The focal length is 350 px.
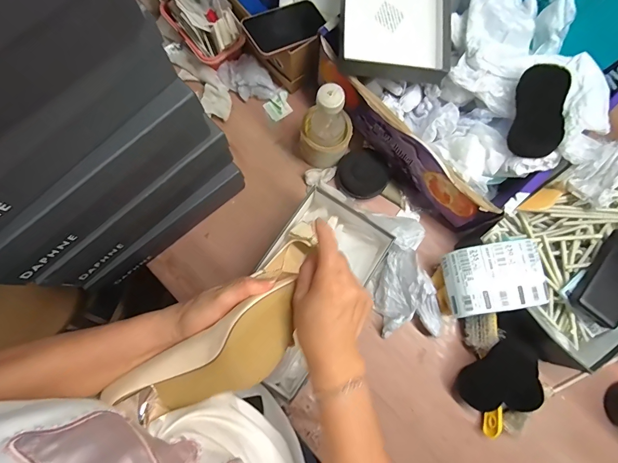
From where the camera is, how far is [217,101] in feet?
2.268

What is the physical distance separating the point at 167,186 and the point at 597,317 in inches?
26.55

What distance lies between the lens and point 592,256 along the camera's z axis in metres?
0.588

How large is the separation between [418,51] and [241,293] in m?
0.479

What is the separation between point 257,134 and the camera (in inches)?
27.45

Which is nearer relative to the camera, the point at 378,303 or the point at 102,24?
the point at 102,24

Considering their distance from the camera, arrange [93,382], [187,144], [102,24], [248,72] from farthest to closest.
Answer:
[248,72] > [187,144] > [93,382] > [102,24]

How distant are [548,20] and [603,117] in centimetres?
16.2

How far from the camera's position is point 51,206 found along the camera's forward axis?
36.0 centimetres

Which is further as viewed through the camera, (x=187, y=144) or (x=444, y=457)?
(x=444, y=457)

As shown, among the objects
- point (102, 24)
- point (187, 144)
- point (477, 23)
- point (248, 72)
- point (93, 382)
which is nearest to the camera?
point (102, 24)

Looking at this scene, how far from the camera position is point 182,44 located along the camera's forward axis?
703 mm

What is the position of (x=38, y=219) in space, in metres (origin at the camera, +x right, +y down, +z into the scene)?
(-0.271, -0.012, 0.358)

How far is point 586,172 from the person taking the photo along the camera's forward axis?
1.891 feet

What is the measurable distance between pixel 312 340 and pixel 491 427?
43.3 cm

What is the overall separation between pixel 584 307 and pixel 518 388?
165 mm

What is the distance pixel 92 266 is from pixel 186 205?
0.156 m

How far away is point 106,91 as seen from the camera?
0.319 meters

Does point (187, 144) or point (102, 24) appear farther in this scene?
point (187, 144)

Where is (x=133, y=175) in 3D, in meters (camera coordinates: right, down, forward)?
(-0.206, -0.065, 0.417)

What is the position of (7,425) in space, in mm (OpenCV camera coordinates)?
(-180, 116, 213)

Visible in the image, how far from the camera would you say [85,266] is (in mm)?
490

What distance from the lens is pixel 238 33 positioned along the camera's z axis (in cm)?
64.8
